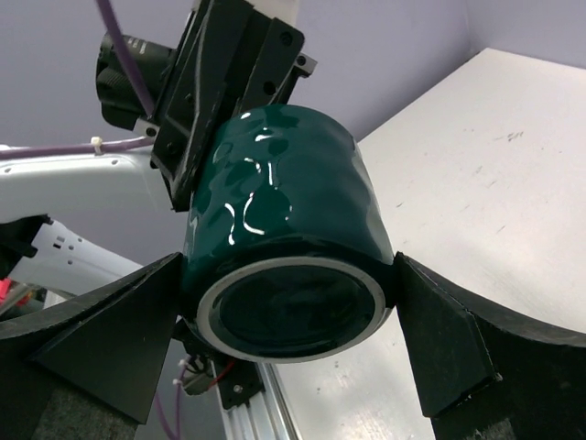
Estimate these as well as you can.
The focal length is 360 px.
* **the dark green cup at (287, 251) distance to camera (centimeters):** 10.9
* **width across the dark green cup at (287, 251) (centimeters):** 7.1
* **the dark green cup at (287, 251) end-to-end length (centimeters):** 10.8
